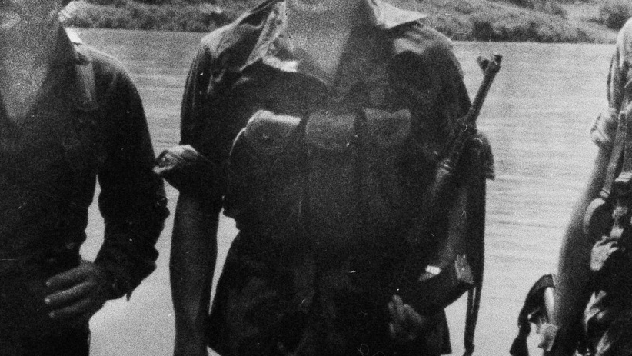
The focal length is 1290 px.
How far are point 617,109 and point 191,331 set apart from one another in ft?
3.87

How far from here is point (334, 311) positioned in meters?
3.16

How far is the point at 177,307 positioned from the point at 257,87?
1.90ft

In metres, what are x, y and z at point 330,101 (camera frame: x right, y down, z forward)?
(0.03, -0.19, 3.17)

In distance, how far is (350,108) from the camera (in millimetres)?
3163

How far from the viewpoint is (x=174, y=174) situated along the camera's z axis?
10.3 ft

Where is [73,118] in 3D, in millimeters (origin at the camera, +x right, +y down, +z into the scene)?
(-594, -147, 3164)

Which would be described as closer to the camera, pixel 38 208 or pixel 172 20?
pixel 38 208

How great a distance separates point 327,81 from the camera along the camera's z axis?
318cm

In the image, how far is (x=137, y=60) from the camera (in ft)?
12.3

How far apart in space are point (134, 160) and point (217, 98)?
0.27 metres

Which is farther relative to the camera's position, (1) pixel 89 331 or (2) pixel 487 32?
(2) pixel 487 32

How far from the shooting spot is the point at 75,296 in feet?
10.4

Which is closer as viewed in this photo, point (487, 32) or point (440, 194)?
point (440, 194)

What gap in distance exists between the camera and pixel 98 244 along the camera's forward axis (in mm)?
3672

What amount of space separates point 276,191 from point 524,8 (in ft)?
5.25

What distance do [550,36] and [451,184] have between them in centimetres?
125

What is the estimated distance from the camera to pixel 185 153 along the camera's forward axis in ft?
10.3

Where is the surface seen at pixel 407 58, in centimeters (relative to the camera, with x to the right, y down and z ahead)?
(22, -29, 316)

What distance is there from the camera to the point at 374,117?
3.15 m

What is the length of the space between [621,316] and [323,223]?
2.48 feet
